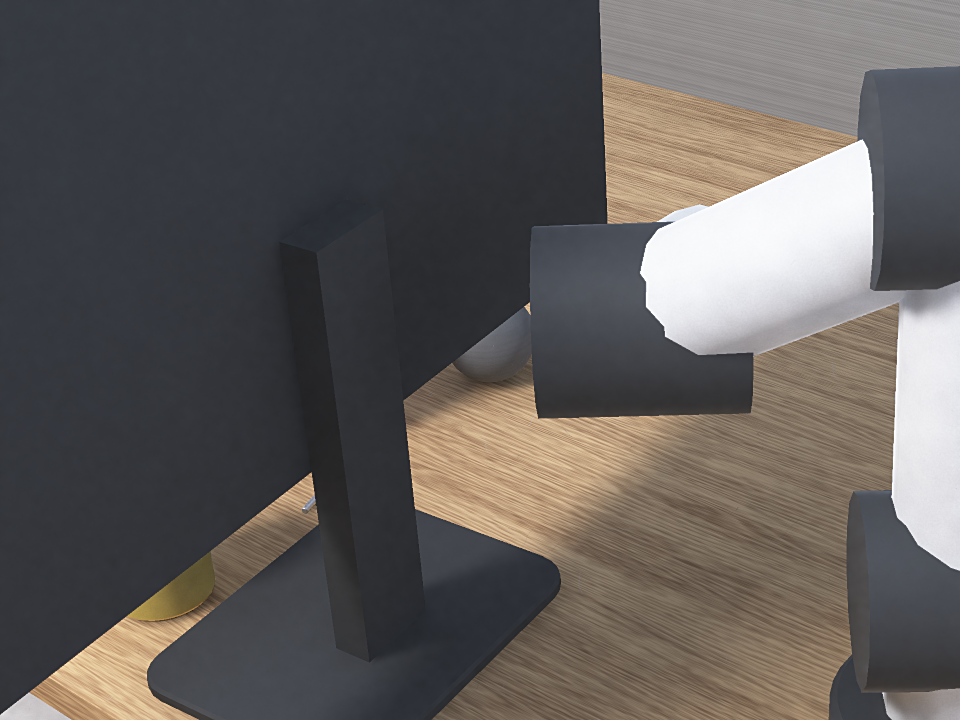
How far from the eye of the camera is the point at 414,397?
4.414 feet

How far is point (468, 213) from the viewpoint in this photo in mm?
1096

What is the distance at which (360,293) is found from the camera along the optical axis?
982 millimetres

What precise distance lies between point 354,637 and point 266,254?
0.828 ft

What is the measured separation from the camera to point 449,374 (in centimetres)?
136.9

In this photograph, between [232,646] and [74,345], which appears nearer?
[74,345]

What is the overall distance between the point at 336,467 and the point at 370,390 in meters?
0.046

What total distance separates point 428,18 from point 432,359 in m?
0.206

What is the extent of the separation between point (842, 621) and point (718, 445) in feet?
0.654

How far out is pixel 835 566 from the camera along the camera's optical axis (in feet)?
3.754

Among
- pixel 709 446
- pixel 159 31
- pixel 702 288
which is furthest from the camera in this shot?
pixel 709 446

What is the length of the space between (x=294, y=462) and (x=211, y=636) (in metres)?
0.157

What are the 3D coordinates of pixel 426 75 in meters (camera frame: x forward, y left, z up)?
(1.027, 0.030, 0.157)

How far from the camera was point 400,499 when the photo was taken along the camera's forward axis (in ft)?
3.494

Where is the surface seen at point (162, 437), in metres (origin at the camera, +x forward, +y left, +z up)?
(0.922, 0.157, -0.038)

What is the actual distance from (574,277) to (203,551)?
0.242 metres

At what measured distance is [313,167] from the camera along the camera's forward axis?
3.168ft

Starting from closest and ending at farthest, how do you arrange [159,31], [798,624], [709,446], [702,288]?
[159,31] < [702,288] < [798,624] < [709,446]

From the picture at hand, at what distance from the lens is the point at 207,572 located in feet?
3.772

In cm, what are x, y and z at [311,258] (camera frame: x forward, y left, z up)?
(94.7, 8.6, 5.2)

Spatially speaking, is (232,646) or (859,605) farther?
(232,646)

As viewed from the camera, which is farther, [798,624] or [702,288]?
[798,624]

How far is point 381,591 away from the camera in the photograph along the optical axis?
1.073 meters
